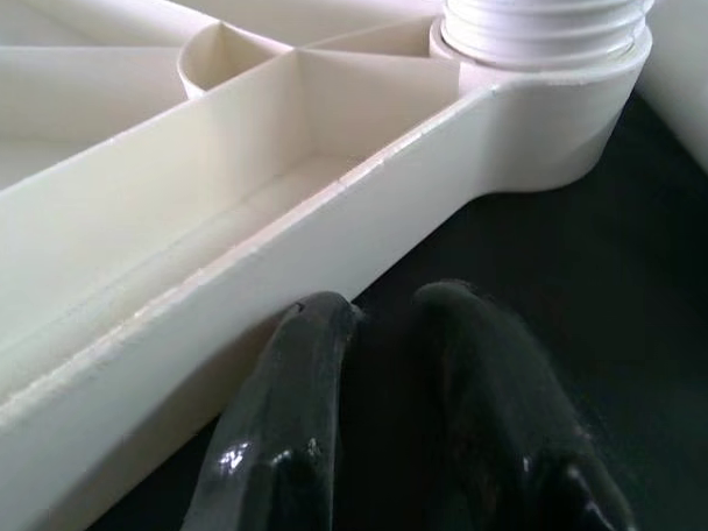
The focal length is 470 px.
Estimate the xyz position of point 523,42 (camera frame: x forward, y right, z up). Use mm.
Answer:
(108, 39, 51)

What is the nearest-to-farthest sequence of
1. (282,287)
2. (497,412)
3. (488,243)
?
1. (497,412)
2. (282,287)
3. (488,243)

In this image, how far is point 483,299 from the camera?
0.082 metres

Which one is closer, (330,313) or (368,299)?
(330,313)

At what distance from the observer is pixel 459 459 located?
0.070 meters

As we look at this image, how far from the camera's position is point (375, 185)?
9.0 cm

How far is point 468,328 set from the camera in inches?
2.94

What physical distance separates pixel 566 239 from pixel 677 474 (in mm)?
60

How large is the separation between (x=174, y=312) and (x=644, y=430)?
0.281ft

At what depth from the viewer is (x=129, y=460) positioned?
80mm

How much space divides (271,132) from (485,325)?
93 millimetres

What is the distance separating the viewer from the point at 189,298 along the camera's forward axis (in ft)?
0.229

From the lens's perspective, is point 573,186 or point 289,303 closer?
point 289,303

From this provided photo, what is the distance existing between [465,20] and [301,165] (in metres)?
0.065

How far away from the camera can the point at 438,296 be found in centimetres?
8.7

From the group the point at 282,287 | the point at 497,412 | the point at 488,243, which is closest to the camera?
the point at 497,412

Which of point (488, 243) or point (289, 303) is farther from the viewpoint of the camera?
point (488, 243)

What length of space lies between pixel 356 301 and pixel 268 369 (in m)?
0.047

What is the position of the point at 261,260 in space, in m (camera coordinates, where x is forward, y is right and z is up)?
(0.077, -0.015, 0.001)

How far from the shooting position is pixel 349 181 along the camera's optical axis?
0.084m

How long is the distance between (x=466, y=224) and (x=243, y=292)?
73 mm

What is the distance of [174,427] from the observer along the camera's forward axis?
0.276ft

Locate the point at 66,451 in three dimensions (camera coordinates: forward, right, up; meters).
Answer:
(0.069, -0.042, -0.027)
